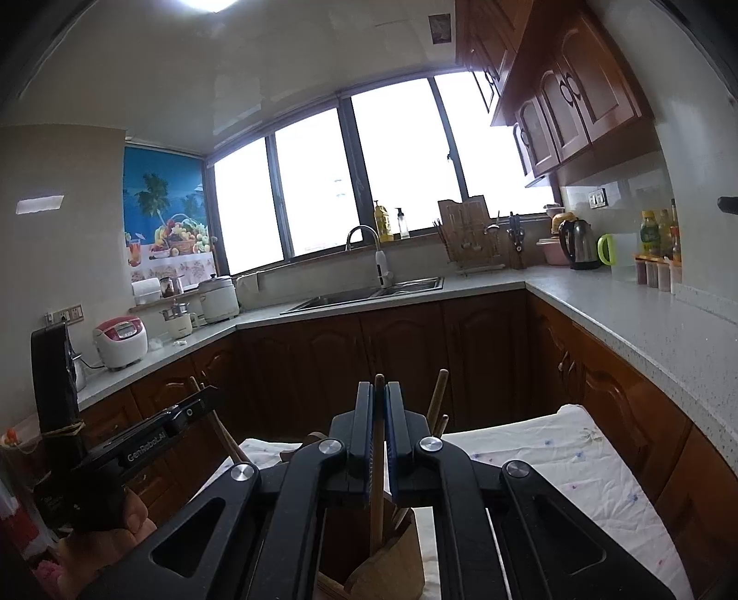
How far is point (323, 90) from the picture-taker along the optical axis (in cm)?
138.5

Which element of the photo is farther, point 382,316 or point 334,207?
point 334,207

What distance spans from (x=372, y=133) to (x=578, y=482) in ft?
6.039

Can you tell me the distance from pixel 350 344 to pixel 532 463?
3.039 feet

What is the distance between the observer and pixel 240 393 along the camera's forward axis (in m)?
1.286

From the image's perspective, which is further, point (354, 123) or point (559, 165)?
point (354, 123)

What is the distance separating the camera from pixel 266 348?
128.4cm

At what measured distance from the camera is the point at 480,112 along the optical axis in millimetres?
1301

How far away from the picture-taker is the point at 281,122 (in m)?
1.590

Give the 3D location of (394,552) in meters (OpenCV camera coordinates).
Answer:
(0.011, 0.135, 0.120)

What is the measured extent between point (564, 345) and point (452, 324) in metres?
0.459

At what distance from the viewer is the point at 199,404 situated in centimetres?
13.9

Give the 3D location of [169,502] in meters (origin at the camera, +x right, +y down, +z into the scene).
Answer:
(-0.806, 0.733, 0.704)

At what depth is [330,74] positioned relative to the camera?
48.00 inches

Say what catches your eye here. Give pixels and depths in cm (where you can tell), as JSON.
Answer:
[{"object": "white floral cloth", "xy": [567, 462], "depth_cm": 25.1}, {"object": "holder", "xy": [392, 563]}]

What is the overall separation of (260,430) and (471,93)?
7.672 feet

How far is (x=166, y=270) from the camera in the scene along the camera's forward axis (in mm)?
1458

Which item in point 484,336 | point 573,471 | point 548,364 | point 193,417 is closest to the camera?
point 193,417
